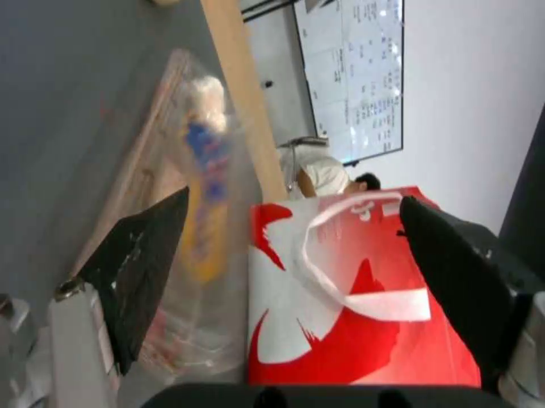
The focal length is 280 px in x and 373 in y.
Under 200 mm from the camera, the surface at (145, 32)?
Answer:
No
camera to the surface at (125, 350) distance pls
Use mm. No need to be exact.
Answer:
78 mm
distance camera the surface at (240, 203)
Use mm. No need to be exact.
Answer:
463 mm
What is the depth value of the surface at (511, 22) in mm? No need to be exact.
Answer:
2523 mm
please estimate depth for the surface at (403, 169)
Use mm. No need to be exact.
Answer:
3349 mm
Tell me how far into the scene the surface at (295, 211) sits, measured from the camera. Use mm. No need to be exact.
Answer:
448 mm
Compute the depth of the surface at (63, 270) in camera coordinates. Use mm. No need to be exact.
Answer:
154 mm
